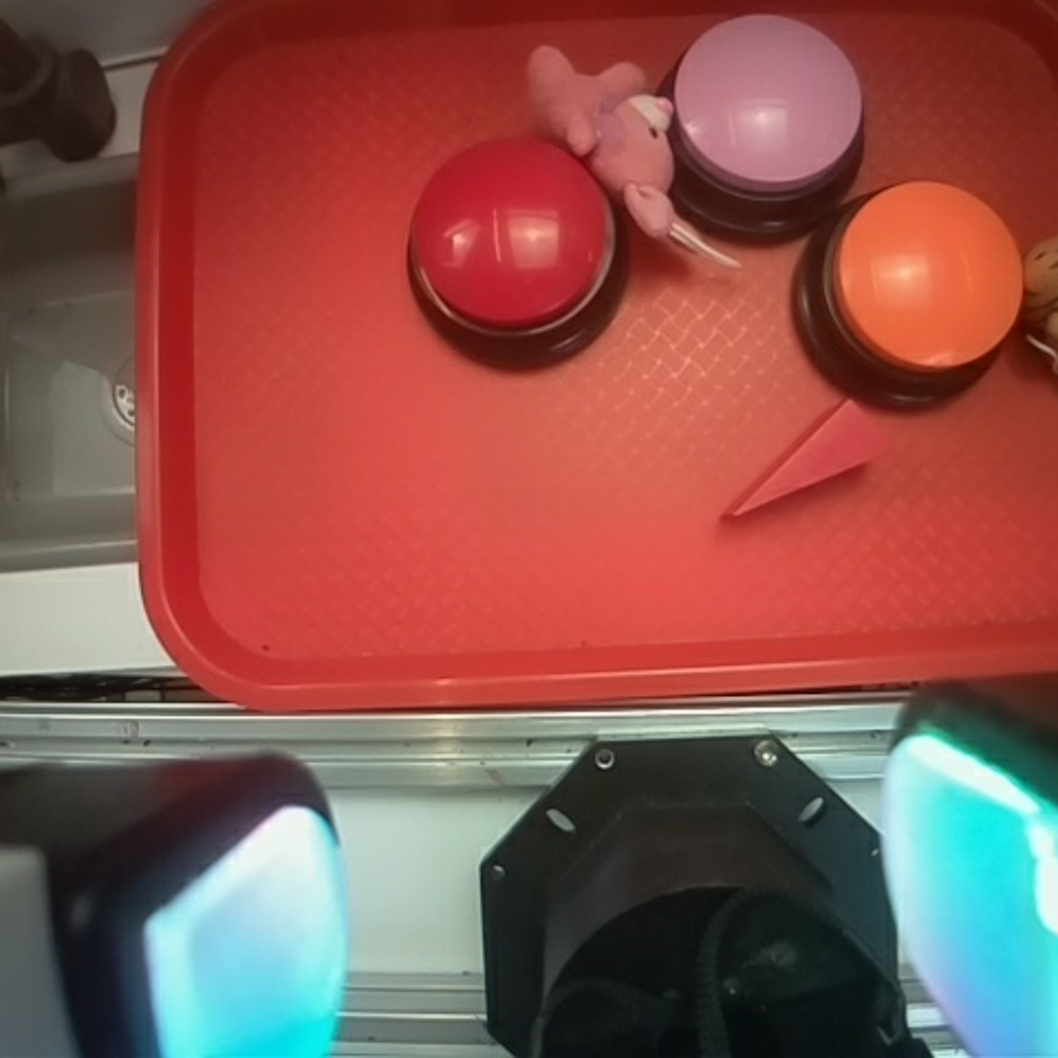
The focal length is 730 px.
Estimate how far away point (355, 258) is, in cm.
29.8
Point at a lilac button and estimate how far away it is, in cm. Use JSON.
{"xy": [768, 100], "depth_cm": 26.8}
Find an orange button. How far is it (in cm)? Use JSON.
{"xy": [922, 274], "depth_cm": 26.5}
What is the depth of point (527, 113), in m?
0.301
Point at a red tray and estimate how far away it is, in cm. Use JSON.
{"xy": [395, 574], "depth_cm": 29.4}
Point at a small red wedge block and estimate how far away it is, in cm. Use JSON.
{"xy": [810, 468], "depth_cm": 26.9}
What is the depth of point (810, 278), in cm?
28.3
